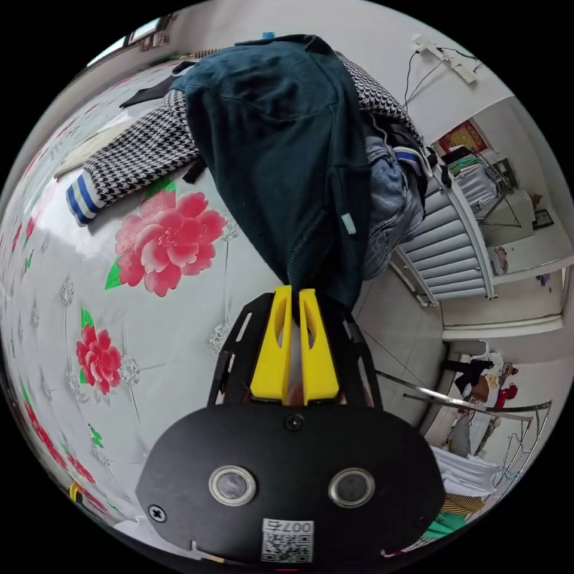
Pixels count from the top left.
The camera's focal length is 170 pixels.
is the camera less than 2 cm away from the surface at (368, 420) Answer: no
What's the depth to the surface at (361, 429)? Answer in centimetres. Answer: 4 cm
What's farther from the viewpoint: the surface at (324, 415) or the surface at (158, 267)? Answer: the surface at (158, 267)
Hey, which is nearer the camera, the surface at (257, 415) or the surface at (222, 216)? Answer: the surface at (257, 415)
